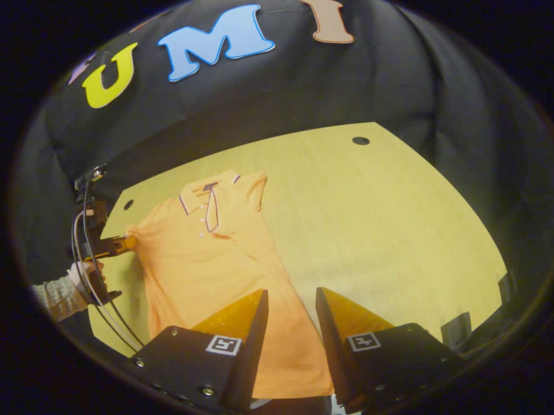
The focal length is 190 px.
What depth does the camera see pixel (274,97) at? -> Approx. 19.8 inches
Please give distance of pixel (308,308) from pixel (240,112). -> Approx. 24.6 inches
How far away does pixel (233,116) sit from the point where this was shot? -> Approx. 21.1 inches
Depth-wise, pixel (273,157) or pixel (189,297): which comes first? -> Pixel (189,297)
